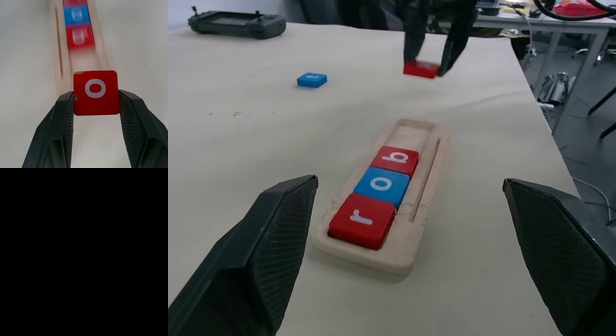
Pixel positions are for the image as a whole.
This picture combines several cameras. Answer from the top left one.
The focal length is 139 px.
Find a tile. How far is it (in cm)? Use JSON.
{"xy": [95, 91], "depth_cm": 9.7}
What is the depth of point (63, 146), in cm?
6.0
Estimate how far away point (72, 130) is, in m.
0.081
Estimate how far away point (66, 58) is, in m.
0.186
